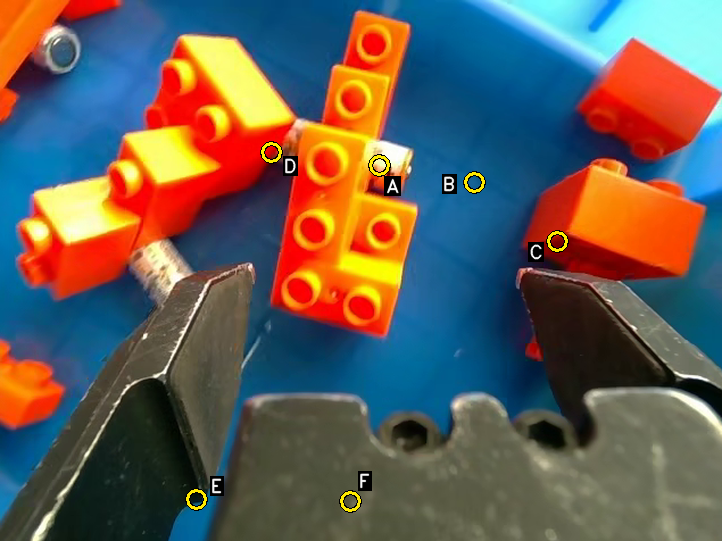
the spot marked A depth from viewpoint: 131mm
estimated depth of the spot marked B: 143mm
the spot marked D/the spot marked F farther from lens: the spot marked D
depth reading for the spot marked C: 120mm
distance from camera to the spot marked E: 72mm
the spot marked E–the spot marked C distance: 103mm
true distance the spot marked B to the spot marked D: 64mm
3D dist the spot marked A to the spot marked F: 103mm
